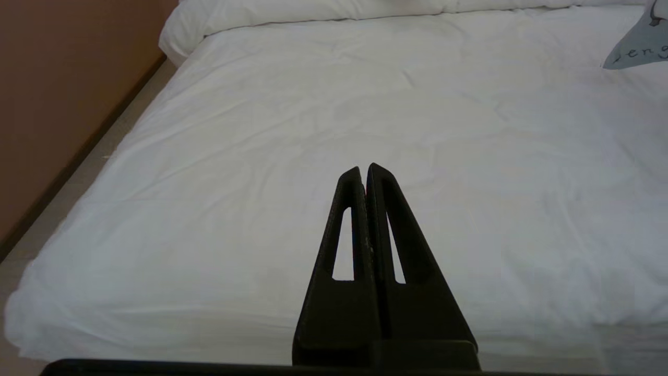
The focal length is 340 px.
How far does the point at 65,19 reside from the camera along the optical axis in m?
1.472

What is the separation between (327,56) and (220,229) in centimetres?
56.1

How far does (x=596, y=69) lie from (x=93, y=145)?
1.913 metres

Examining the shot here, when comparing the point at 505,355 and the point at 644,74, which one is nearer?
the point at 505,355

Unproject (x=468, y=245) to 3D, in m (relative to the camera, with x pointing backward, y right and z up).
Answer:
(-0.411, 0.164, -0.066)

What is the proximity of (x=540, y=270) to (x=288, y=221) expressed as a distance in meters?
0.307

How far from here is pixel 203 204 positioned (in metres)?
0.466

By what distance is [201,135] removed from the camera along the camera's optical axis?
588 mm

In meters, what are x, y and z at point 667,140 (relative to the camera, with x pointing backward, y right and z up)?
(-0.548, 0.544, 0.084)

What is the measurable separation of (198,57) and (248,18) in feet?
0.698

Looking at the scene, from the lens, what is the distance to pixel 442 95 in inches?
26.85

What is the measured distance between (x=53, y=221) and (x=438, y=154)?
1417 millimetres

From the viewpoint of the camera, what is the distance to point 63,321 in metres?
0.400

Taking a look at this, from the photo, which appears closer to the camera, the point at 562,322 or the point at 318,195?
the point at 562,322

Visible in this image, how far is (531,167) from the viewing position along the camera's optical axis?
1.666ft

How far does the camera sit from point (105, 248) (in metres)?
0.427

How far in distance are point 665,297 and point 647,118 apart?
38.2cm

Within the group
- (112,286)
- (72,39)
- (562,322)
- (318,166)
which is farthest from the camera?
(72,39)

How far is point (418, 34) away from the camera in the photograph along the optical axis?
930mm

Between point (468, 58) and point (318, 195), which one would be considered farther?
point (468, 58)

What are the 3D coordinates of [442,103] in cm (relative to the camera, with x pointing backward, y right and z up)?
(-65.8, 21.0, 17.1)

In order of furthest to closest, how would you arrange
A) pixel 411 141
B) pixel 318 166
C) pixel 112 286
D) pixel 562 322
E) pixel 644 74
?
pixel 644 74 → pixel 411 141 → pixel 318 166 → pixel 112 286 → pixel 562 322

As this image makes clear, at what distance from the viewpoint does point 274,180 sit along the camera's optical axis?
50.1 cm
